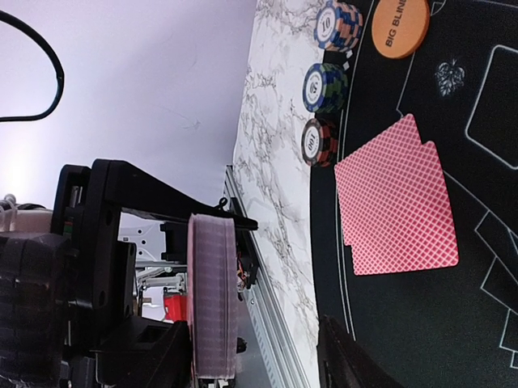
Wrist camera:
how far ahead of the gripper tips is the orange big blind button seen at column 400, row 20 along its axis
Estimated 9.5 cm.

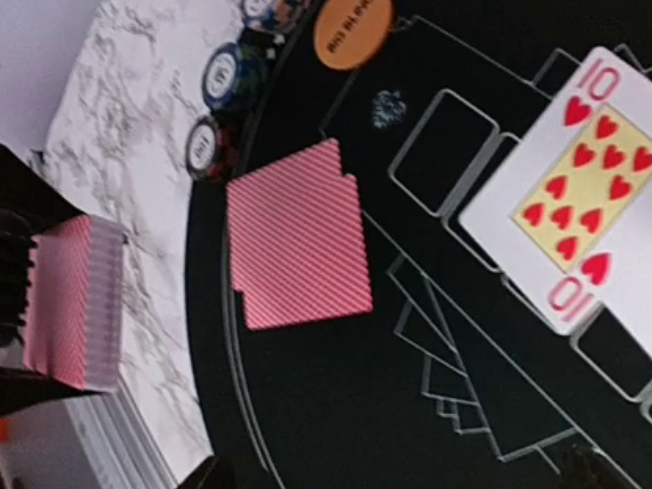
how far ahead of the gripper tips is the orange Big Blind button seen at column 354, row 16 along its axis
Estimated 21.1 cm.

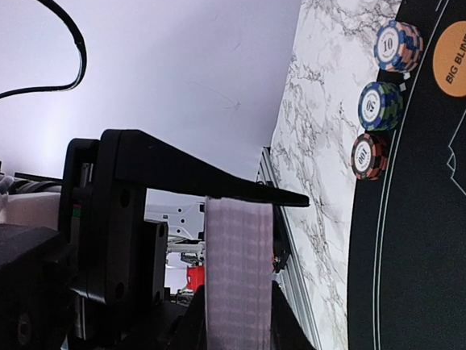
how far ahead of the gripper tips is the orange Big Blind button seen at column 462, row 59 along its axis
Estimated 7.3 cm.

